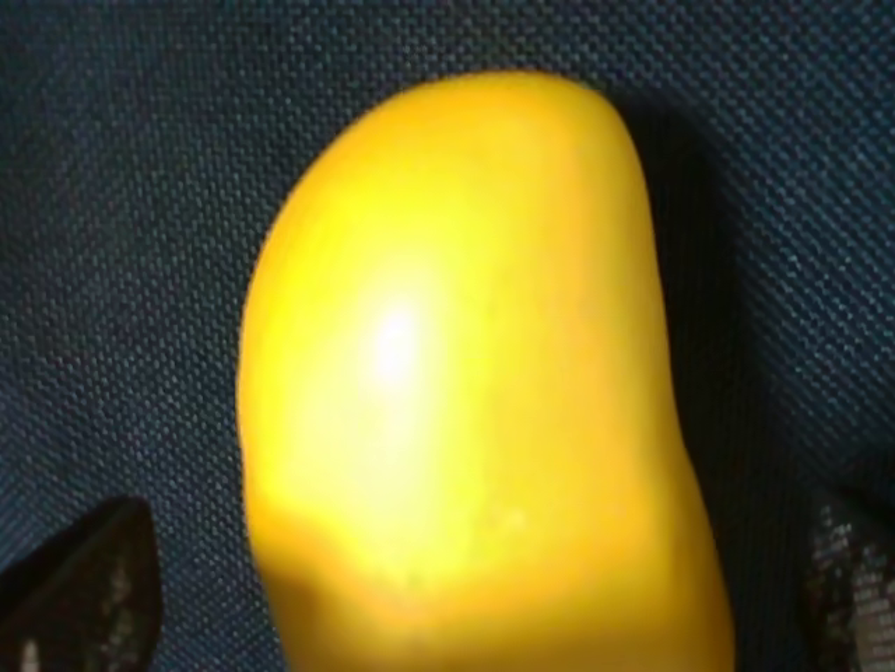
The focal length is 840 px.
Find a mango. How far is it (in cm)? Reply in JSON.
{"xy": [462, 364], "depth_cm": 9.6}
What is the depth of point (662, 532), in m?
0.102
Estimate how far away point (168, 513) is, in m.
0.161
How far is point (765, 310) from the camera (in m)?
0.141
